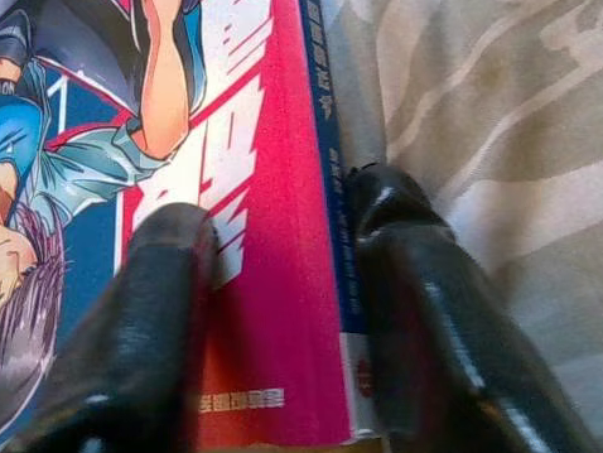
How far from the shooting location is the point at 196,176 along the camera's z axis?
11.6 cm

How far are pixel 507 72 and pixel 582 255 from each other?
35mm

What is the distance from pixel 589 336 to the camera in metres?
0.080

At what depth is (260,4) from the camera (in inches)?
4.31

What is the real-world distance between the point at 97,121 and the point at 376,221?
7.4cm

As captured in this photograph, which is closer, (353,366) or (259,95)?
(353,366)

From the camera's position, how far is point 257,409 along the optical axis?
0.089 metres

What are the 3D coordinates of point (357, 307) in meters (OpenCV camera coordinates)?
(0.010, 0.014, 0.090)

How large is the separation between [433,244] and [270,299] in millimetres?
31

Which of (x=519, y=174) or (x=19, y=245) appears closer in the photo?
(x=519, y=174)

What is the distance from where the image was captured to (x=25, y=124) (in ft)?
0.422

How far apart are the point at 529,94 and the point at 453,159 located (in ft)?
0.057

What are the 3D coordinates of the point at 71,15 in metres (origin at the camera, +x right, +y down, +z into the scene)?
(-0.064, -0.058, 0.133)

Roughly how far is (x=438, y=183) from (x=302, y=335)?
0.036 m

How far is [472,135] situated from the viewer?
0.092 meters

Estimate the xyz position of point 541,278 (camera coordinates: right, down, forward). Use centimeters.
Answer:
(3.9, 0.8, 8.4)

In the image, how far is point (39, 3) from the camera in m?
0.141

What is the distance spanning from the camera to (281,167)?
10.2 cm

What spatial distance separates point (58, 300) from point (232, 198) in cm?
5.8

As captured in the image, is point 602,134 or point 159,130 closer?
point 602,134

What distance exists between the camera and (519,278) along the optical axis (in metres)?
0.085
